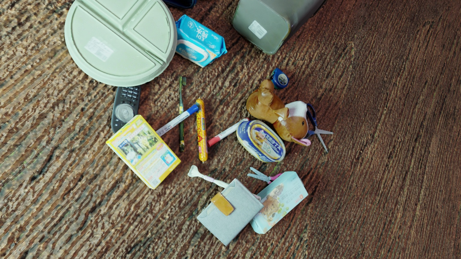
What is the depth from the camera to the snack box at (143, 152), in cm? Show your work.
Edges: (121, 127), (167, 175)
Physical span parallel to the image plane ≈ 13.9 cm
Span in pixels = √((167 - 121)² + (175 - 127)²) = 66 px
Focal length ≈ 330 px
Distance = focal length × physical span / span in pixels = 330 × 13.9 / 66 = 69.5 cm
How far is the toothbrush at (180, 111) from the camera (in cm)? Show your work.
Edges: (182, 76), (181, 152)
Physical span parallel to the image plane ≈ 18.0 cm
Span in pixels = √((182 - 181)² + (152 - 76)²) = 76 px
Distance = focal length × physical span / span in pixels = 330 × 18.0 / 76 = 78.2 cm
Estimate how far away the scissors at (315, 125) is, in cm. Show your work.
Edges: (307, 103), (326, 152)
Physical span parallel to the image plane ≈ 16.5 cm
Span in pixels = √((326 - 307)² + (152 - 103)²) = 53 px
Distance = focal length × physical span / span in pixels = 330 × 16.5 / 53 = 102.7 cm
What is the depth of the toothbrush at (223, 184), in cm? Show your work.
Edges: (190, 167), (259, 200)
Physical span parallel to the image plane ≈ 18.1 cm
Span in pixels = √((259 - 190)² + (200 - 167)²) = 76 px
Distance = focal length × physical span / span in pixels = 330 × 18.1 / 76 = 78.6 cm
